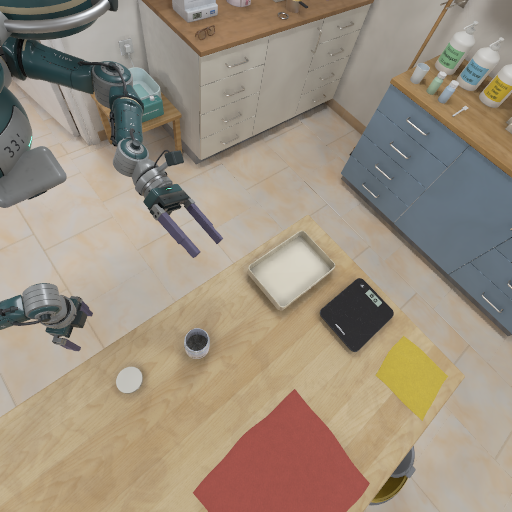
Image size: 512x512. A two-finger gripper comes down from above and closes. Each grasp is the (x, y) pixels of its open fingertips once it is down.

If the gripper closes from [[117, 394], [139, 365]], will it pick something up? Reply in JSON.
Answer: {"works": true}

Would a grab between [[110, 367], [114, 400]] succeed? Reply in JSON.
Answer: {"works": false, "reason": "misses"}

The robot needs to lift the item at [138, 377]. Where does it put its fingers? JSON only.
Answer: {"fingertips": [[128, 363], [131, 396]]}

